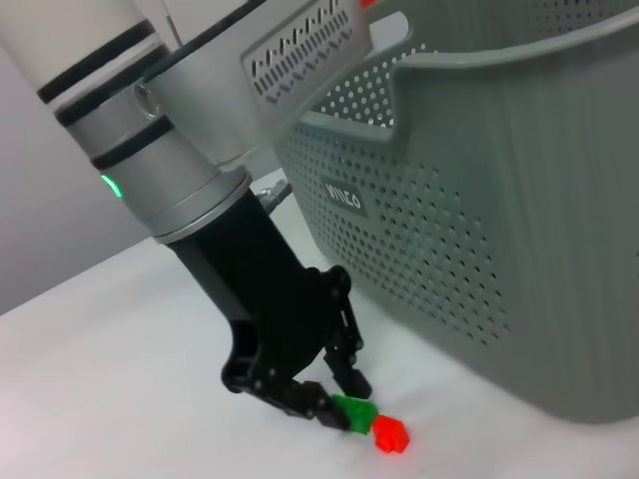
1. Which of the bin at 479,230 or the red block at 389,435 is the shorter distance from the camera? Tell me briefly.
The bin is in front.
2. What is the distance between the camera and the surface at 579,364? Tell me briefly.
Looks like 10.7 inches.
3. What's the distance from my viewpoint to the green block at 354,411? Tell me briefly.
Depth: 13.6 inches.
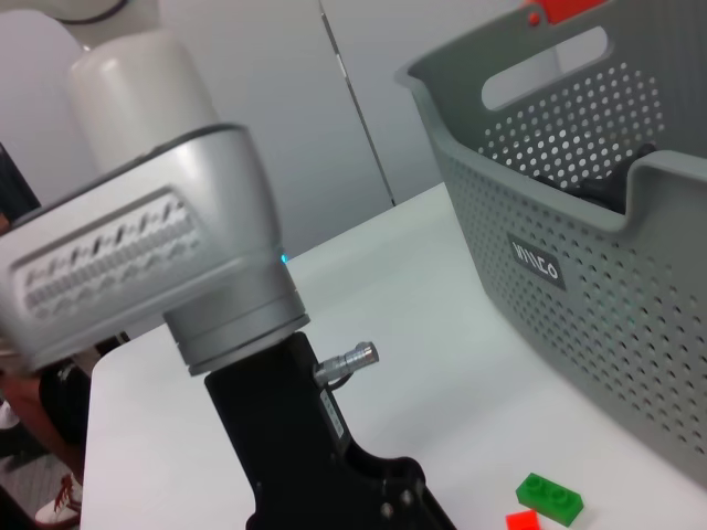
4. Which of the green block at 551,497 or the surface at 152,208 is the shorter distance from the camera? Tell me briefly.
The surface at 152,208 is in front.
5. What is the distance between the camera and the surface at 199,326? Tell me briefly.
Looks like 10.5 inches.
6. What's the distance from my viewpoint to the surface at 643,247? Tell me briefly.
Depth: 10.6 inches.
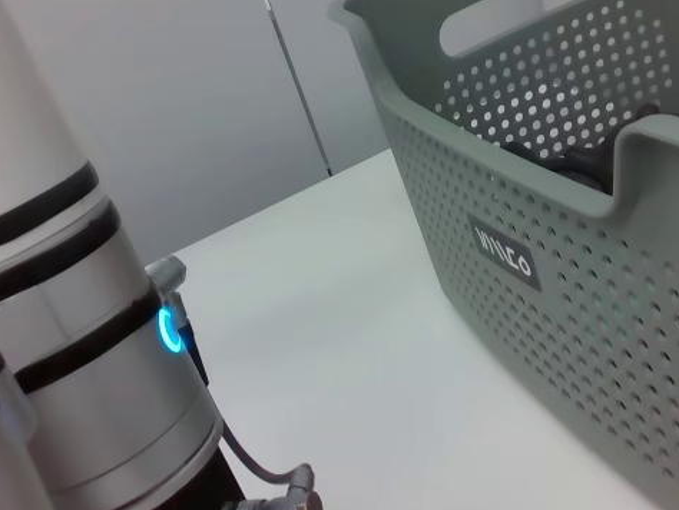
7. Which of the black label at 503,258 or the surface at 473,305 is the shorter distance from the camera? Tell me briefly.
The black label at 503,258 is in front.
8. What is the distance between the camera and the surface at 153,436? Tell me briefly.
Looks like 10.4 inches.
9. What's the distance from my viewpoint to the surface at 526,268? Tell me briefly.
Depth: 14.2 inches.
